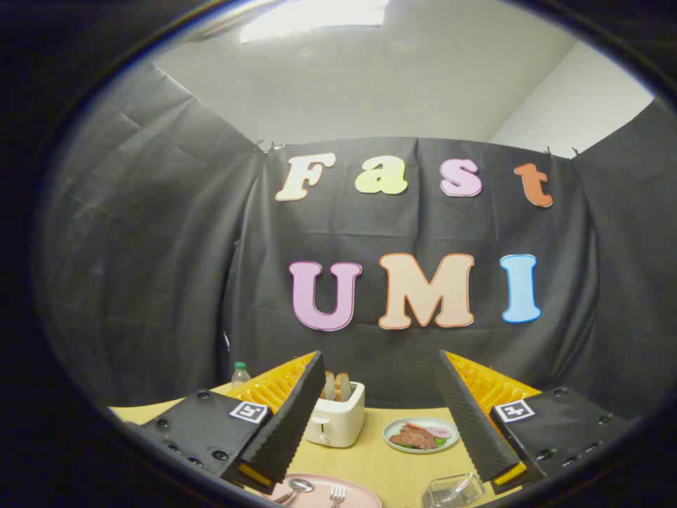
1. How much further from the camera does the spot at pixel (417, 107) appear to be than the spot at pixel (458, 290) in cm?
About 119.6 cm.
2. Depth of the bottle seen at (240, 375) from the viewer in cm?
It's about 46.7 cm away.
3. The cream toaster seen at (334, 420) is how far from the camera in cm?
36.6 cm or so.
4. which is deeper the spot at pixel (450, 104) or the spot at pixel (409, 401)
The spot at pixel (450, 104) is more distant.
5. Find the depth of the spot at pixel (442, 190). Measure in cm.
The spot at pixel (442, 190) sits about 84.7 cm away.
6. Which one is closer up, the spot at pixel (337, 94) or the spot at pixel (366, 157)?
Should be the spot at pixel (366, 157).
